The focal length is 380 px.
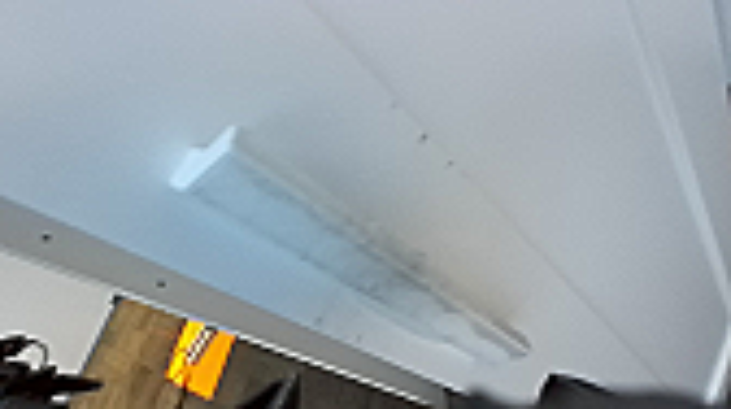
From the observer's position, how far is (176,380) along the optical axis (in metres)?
2.181

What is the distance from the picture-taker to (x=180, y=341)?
2.378 metres

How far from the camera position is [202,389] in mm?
1986

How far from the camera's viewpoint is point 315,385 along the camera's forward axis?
150.4cm

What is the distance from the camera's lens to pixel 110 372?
9.289ft

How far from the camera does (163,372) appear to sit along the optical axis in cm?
233.0

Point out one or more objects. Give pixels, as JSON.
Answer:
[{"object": "long pale ledge", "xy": [337, 254]}]
